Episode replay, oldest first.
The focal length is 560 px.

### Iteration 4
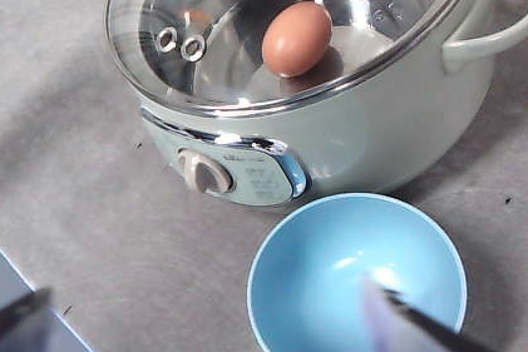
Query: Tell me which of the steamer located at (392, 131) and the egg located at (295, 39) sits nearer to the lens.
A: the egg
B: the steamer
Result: B: the steamer

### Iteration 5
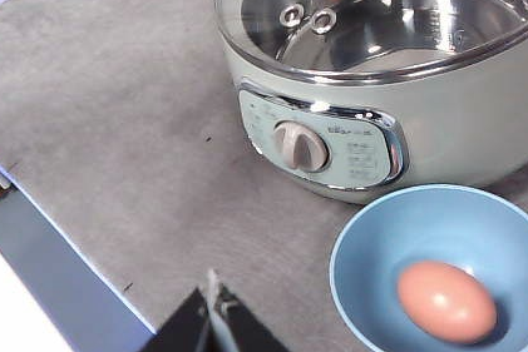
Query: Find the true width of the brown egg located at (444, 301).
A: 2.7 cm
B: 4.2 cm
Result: B: 4.2 cm

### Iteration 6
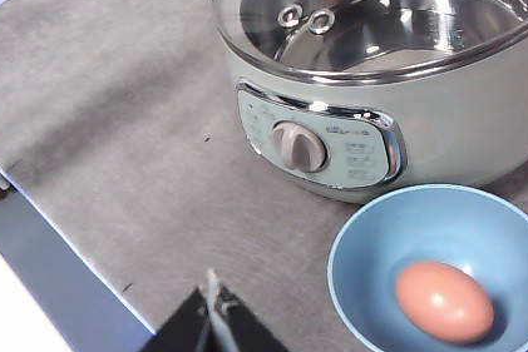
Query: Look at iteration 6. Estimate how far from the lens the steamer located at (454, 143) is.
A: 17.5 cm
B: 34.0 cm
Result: B: 34.0 cm
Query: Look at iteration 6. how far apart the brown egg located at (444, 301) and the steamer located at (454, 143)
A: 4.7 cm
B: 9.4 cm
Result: B: 9.4 cm
